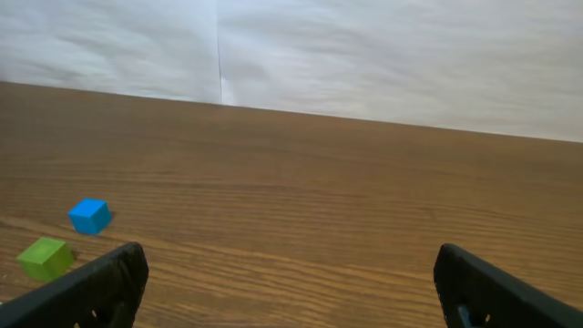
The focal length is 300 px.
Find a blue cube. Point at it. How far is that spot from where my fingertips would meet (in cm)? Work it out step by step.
Where the fingertips would meet: at (291, 258), depth ≈ 9.9 cm
Blue cube: at (89, 216), depth ≈ 31.3 cm
Forward = object depth - fingertip depth = 31.3 - 9.9 = 21.4 cm
Right of the fingertips ≈ -21.2 cm
Down from the fingertips ≈ 2.1 cm
Distance = √(forward² + right² + down²) = √(21.4² + (-21.2)² + 2.1²) = 30.2 cm
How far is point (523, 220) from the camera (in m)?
0.380
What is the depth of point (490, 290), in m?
0.071
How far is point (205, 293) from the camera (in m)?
0.270
